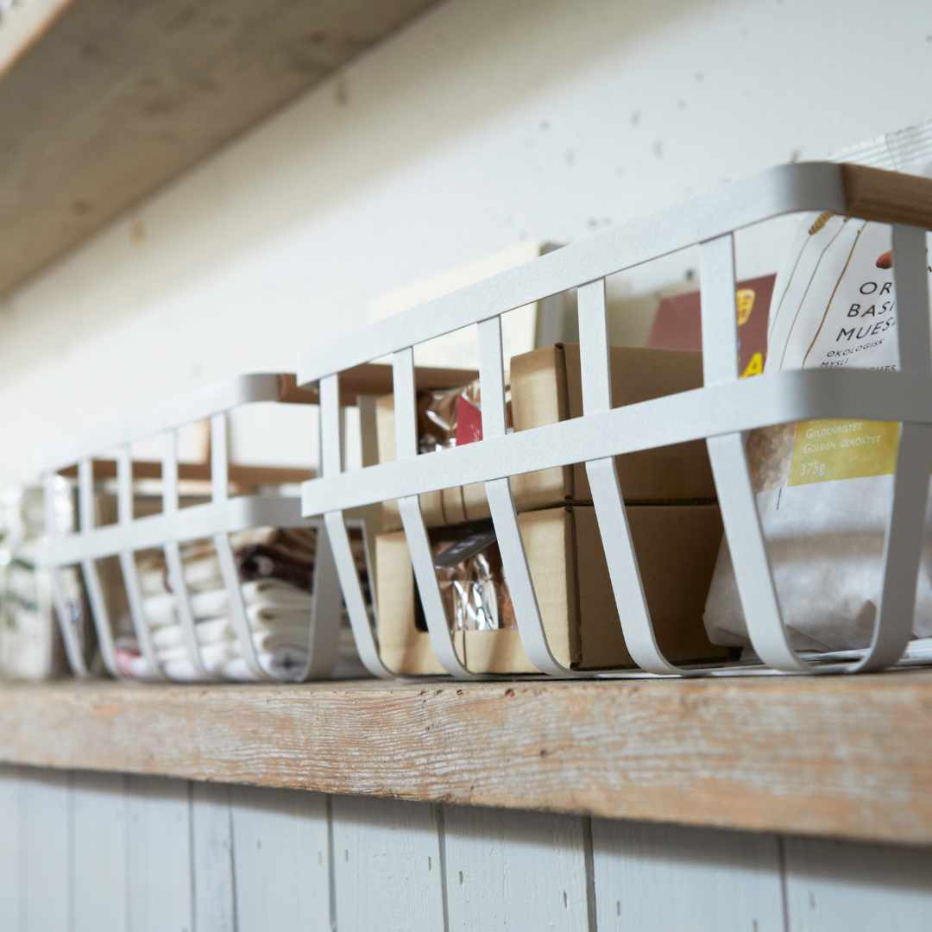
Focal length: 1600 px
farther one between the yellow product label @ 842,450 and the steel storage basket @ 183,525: steel storage basket
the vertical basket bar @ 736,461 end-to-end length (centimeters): 16.2
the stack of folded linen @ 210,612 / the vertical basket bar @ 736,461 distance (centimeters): 44.0
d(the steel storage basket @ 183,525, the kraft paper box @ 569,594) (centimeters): 28.9
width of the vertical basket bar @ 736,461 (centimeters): 1.2
